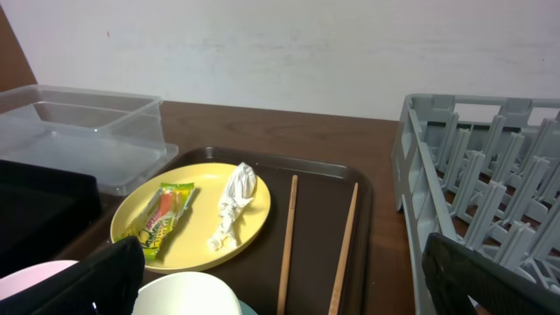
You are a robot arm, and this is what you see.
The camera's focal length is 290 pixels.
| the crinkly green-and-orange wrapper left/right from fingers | 14.3 cm left |
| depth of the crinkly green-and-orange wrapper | 32.6 cm |
